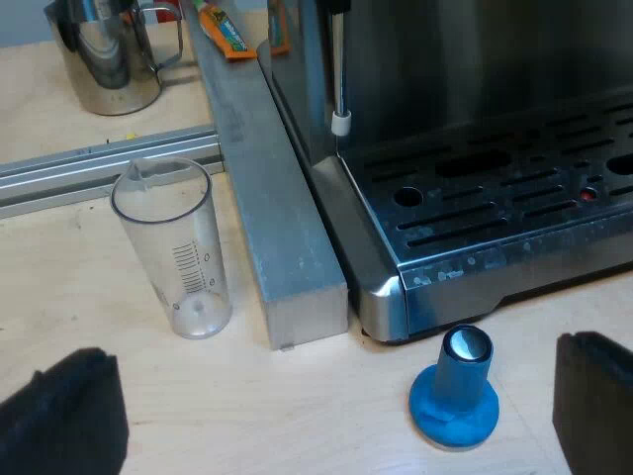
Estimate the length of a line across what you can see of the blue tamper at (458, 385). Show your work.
Physical size ≈ 4.4 cm
Opposite edges: (411, 385), (491, 385)
Size in pixels = 491 − 411 = 80 px
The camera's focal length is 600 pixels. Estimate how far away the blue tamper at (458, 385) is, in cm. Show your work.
Depth = focal length × physical size / size in pixels = 600 × 4.4 / 80 = 33.0 cm
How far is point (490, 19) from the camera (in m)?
0.392
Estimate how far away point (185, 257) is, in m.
0.331
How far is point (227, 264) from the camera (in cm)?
43.7
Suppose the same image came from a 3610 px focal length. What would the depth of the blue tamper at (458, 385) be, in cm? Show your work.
Depth = focal length × physical size / size in pixels = 3610 × 4.4 / 80 = 198.6 cm
